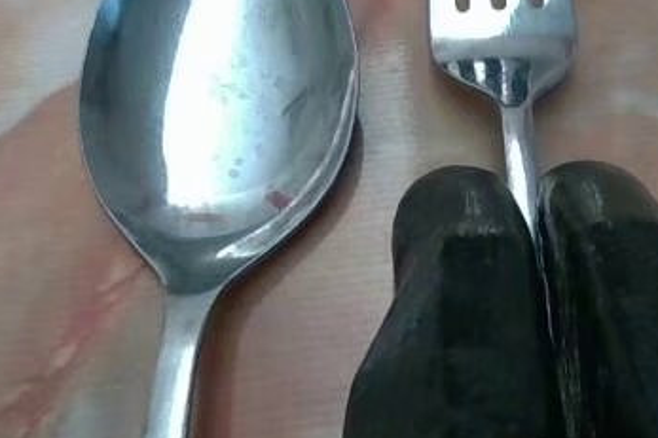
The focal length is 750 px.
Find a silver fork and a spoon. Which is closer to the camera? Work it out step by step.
Silver fork: at (512, 50), depth: about 12.8 cm
Spoon: at (220, 59), depth: about 10.7 cm
Depths: 10.7 < 12.8
Closer: spoon
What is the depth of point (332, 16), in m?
0.11
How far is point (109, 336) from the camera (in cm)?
10.0
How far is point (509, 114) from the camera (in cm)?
12.1
